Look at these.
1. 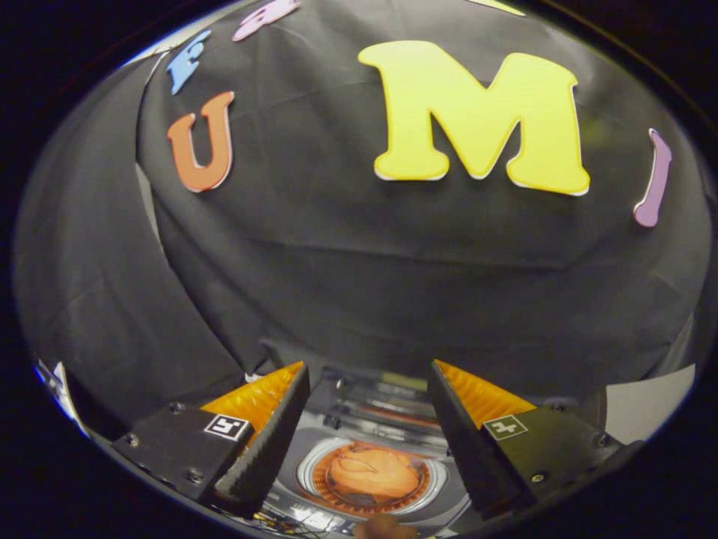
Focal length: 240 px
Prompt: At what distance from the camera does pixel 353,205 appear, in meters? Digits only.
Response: 0.435

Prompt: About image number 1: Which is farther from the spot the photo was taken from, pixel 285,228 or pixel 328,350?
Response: pixel 328,350

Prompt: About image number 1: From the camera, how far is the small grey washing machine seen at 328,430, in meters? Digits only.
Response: 0.310

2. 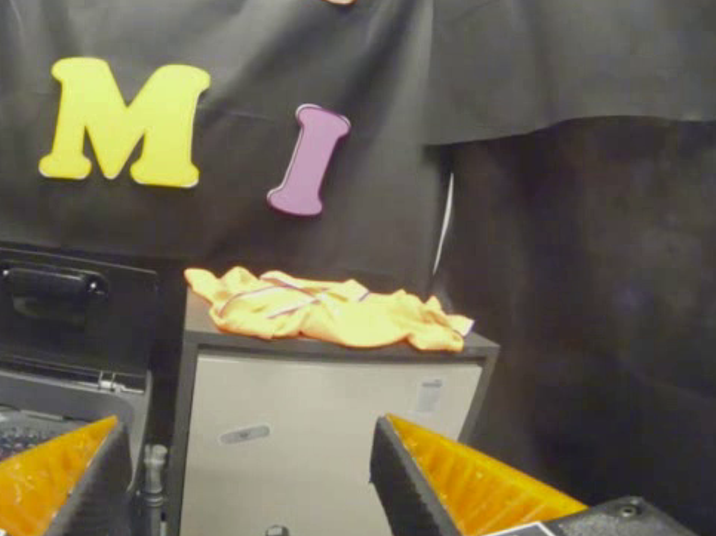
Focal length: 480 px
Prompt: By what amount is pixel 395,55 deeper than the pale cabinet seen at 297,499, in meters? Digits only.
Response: 0.609

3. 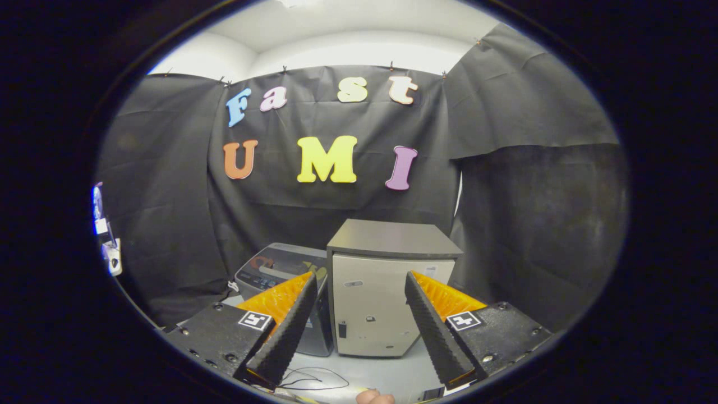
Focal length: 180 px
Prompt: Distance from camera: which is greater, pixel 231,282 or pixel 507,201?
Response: pixel 231,282

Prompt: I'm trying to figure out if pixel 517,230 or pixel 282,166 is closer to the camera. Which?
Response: pixel 517,230

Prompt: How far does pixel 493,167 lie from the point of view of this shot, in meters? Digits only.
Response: 0.663

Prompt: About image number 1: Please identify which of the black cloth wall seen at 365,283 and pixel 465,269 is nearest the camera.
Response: pixel 465,269

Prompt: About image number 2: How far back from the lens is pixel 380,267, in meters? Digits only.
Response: 1.183

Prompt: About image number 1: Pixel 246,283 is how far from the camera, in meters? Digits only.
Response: 0.719

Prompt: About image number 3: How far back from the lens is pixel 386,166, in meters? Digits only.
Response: 1.023

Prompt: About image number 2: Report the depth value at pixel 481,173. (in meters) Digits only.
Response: 1.113

